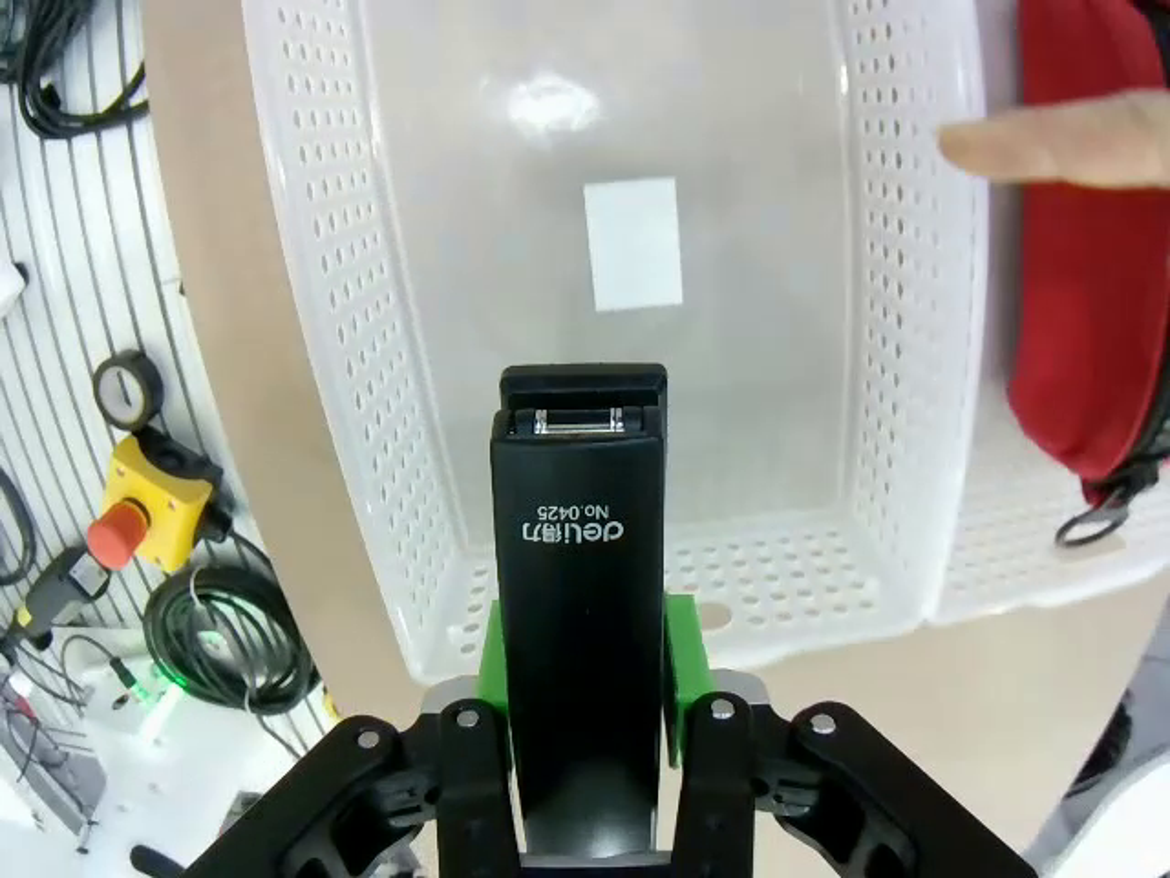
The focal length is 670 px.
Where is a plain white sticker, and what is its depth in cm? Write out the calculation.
Position in the image: (631, 214)
Endpoints: (629, 182), (640, 306)
Size in pixels = √((640 − 629)² + (306 − 182)²) = 124 px
Real size ≈ 5.0 cm
Distance from the camera = focal length × real size / size in pixels = 670 × 5.0 / 124 = 27.0 cm
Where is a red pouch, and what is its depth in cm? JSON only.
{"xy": [1090, 383], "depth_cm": 21.0}
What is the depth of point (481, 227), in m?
0.248
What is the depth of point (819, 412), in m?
0.284
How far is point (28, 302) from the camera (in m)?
0.384
